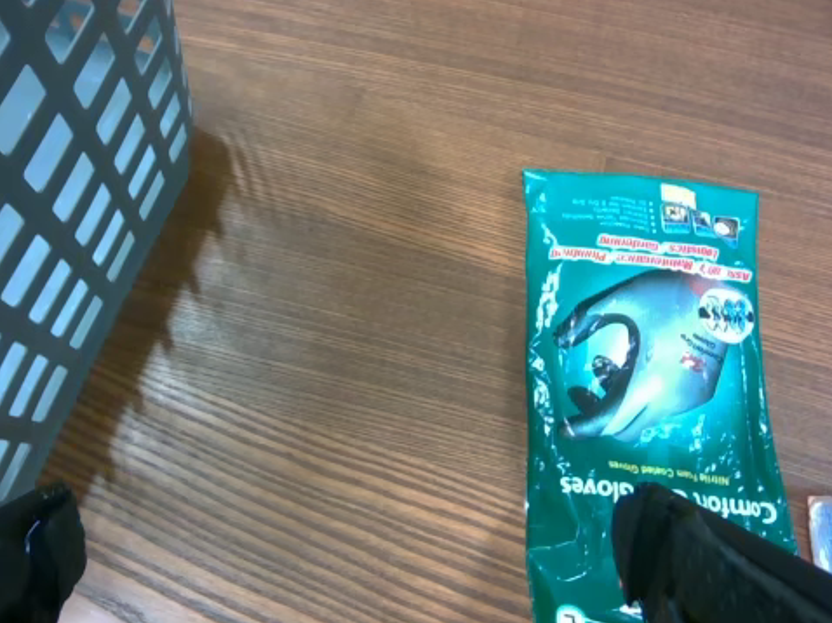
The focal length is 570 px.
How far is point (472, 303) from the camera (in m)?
0.330
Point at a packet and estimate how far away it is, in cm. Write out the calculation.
Pixel: (646, 375)
Edges: (531, 397), (763, 395)
Span in the image = √((763 - 531)² + (397 - 395)²) = 232 px
True span ≈ 12.4 cm
Distance from the camera = focal length · true span / span in the image = 570 · 12.4 / 232 = 30.5 cm
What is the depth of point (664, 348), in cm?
30.3
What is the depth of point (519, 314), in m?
0.328
